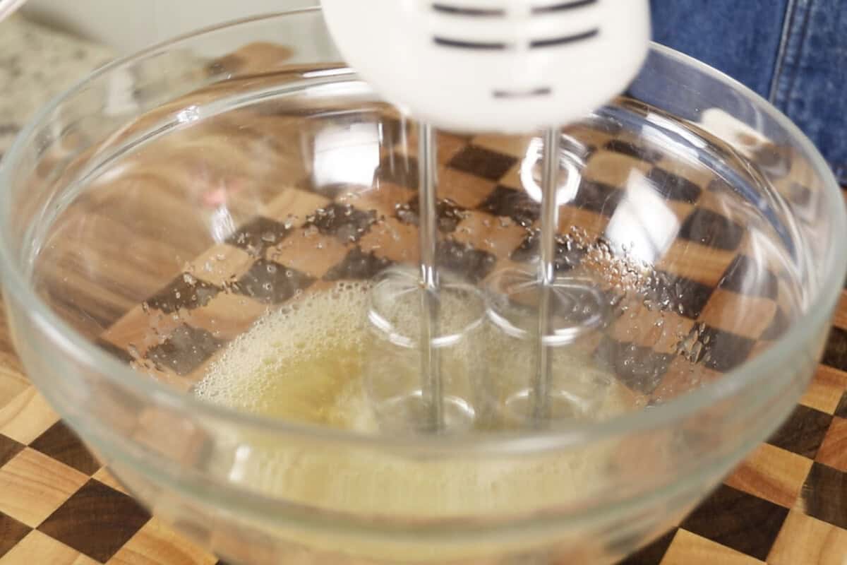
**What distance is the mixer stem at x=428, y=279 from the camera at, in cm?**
54.8 cm

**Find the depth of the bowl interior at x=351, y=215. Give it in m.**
0.564 m

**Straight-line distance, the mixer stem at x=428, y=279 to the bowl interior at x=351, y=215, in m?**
0.039 m

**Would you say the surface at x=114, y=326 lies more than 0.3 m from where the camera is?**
yes

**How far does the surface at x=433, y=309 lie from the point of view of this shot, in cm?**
53.8 cm

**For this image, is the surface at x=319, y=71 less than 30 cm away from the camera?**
no

